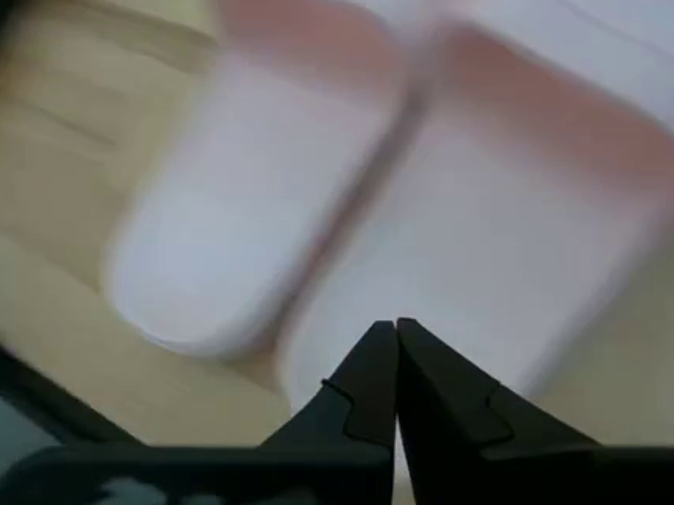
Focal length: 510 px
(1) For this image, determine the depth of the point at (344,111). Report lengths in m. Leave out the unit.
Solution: 0.203
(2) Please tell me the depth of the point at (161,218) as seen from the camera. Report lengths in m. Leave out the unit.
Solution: 0.217
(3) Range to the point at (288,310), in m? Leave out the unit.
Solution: 0.204
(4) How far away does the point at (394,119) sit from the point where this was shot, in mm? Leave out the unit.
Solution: 193
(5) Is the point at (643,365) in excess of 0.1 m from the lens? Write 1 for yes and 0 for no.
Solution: 1
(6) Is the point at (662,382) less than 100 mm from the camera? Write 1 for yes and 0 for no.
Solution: 0
